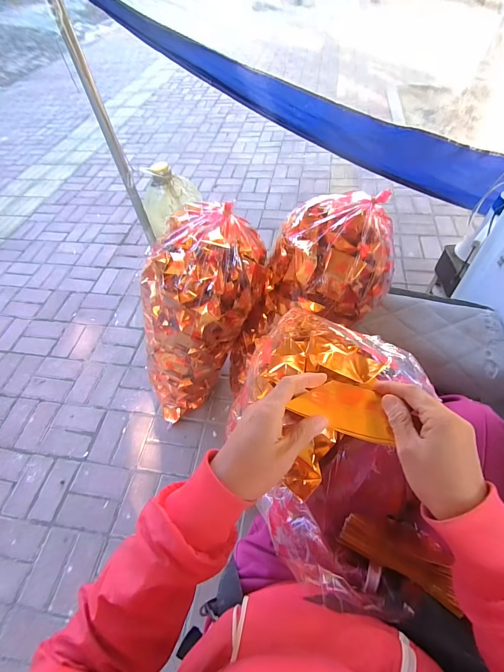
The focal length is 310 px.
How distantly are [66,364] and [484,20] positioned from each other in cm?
290.8

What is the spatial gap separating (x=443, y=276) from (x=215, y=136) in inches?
67.28

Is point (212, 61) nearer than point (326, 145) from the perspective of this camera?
Yes

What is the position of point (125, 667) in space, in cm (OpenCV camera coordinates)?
(-10.7, 28.1, 26.4)

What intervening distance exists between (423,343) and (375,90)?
7.802 feet

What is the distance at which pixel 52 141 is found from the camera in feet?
6.67

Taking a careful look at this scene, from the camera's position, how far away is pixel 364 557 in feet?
1.32

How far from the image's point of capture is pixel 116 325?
1.47 metres

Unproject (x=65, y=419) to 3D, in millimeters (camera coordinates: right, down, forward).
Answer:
(-752, 336, 1266)

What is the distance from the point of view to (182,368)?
3.019ft

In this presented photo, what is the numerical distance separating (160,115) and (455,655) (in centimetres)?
279.9

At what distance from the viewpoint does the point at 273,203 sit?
5.808 feet

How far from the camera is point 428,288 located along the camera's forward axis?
1331 millimetres

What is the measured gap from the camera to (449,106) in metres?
2.05

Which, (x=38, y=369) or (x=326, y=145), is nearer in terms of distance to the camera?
(x=326, y=145)

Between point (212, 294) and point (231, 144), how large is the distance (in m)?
1.79

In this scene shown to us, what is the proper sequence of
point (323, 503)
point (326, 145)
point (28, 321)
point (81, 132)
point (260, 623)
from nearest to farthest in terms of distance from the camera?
1. point (260, 623)
2. point (323, 503)
3. point (326, 145)
4. point (28, 321)
5. point (81, 132)

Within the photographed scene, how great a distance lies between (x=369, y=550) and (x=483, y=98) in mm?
2370

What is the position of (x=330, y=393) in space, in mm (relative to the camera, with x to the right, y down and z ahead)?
(84, 61, 334)

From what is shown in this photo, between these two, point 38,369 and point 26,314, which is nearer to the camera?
point 38,369

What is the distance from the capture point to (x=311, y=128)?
1060 mm

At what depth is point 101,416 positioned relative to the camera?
1254 millimetres

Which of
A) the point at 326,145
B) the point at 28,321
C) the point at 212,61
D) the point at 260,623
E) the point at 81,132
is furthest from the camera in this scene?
the point at 81,132
